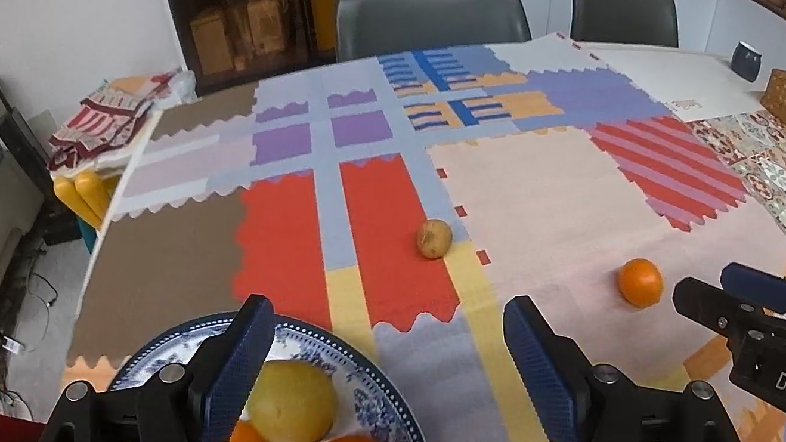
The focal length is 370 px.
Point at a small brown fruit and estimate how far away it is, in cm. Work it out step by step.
Position in the image: (434, 236)
Opposite edges: (434, 219), (434, 259)
Span in pixels = 259 - 219 = 40 px
Real span ≈ 2.8 cm
Depth = focal length · real span / span in pixels = 370 · 2.8 / 40 = 25.9 cm
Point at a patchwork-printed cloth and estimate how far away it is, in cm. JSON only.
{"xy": [295, 188], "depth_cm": 32.8}
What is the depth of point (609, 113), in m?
0.40
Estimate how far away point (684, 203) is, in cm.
28.2
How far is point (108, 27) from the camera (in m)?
1.02
